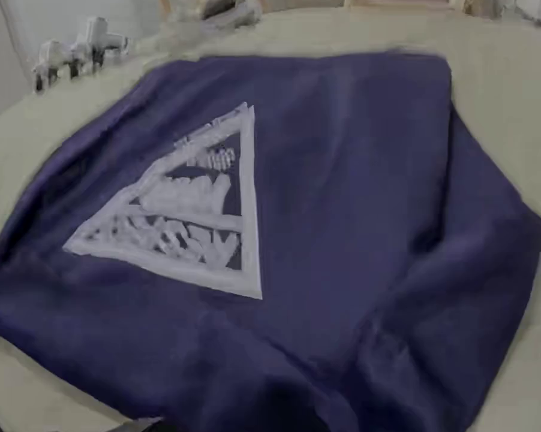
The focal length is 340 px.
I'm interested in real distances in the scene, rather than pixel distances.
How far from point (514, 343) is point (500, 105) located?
32.8 centimetres

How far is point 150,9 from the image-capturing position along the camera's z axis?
2799 mm

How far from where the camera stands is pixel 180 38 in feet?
2.683

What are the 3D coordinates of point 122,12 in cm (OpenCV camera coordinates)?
(-138.0, -172.6, 252.3)

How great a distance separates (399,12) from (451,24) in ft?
0.654

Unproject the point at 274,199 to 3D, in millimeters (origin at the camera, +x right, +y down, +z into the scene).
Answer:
(3, -13, 276)

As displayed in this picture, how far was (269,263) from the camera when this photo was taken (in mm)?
234

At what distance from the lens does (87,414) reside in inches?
7.98

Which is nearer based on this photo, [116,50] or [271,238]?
[271,238]

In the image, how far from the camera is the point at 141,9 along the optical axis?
106.41 inches

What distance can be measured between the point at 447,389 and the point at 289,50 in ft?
2.103

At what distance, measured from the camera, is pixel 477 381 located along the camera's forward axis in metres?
0.144

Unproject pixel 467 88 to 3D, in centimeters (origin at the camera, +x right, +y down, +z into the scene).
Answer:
(25.6, -18.5, 39.3)

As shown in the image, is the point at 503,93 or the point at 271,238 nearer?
the point at 271,238

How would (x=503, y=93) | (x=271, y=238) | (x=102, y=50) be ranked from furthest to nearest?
(x=102, y=50) → (x=503, y=93) → (x=271, y=238)

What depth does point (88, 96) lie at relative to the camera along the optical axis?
80.6 cm

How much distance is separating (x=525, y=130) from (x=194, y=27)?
0.789 m

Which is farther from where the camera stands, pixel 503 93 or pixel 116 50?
pixel 116 50

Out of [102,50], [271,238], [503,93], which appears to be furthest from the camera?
[102,50]

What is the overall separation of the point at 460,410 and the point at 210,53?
2.679 ft

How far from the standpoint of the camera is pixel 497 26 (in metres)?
0.666

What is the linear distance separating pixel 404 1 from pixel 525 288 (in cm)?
138.4

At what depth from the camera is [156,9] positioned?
286.4 cm
